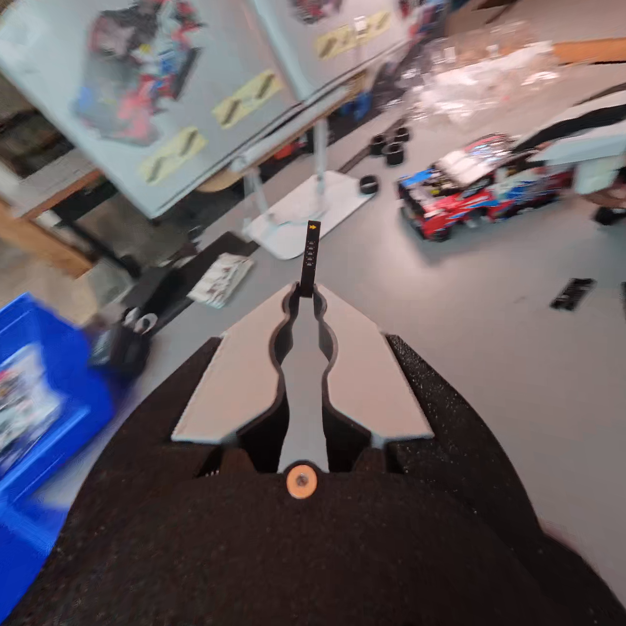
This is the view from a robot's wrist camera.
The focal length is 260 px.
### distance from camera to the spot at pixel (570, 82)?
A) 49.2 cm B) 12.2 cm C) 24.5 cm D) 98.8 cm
A)

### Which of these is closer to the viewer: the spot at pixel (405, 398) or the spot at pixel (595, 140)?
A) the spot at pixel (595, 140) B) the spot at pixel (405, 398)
B)

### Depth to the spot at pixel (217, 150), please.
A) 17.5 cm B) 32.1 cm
B)

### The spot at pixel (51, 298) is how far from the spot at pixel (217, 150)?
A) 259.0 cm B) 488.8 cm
A)

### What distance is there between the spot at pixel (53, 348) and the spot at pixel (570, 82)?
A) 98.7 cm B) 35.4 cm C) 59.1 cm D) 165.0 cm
A)

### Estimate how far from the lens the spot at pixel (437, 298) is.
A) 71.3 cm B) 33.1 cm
B)

